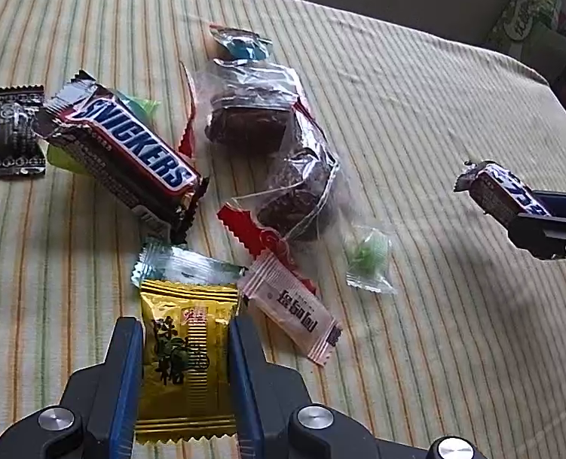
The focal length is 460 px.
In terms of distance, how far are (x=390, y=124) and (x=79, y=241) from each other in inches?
8.44

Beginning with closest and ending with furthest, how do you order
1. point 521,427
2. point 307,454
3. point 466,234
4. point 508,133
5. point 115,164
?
point 307,454 < point 115,164 < point 521,427 < point 466,234 < point 508,133

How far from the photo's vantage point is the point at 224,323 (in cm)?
11.9

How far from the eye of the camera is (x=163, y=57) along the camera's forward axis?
0.25 m

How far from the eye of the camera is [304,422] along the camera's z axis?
0.08 metres

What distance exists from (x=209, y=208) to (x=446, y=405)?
5.53 inches

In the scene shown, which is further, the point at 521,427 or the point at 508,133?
the point at 508,133

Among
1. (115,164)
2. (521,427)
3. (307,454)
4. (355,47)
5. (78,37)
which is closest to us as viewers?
(307,454)

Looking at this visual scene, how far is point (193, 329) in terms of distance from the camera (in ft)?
0.38

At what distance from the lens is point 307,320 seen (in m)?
0.18

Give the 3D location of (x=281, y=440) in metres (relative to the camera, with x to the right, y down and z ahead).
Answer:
(0.001, 0.038, 0.078)

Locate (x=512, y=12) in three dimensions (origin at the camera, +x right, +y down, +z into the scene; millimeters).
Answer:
(521, -447, 834)

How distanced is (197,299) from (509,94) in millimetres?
424

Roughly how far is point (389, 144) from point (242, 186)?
0.376 feet

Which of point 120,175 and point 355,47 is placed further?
point 355,47

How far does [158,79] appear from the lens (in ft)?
0.79

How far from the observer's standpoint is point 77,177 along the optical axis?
0.19 m

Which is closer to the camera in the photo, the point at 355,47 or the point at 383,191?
the point at 383,191

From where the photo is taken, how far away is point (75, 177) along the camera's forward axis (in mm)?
186

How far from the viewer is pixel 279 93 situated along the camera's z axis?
217mm

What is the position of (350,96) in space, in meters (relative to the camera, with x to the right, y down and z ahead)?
(0.047, -0.087, 0.299)

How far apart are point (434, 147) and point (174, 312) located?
0.24m

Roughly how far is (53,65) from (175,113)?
0.07 meters
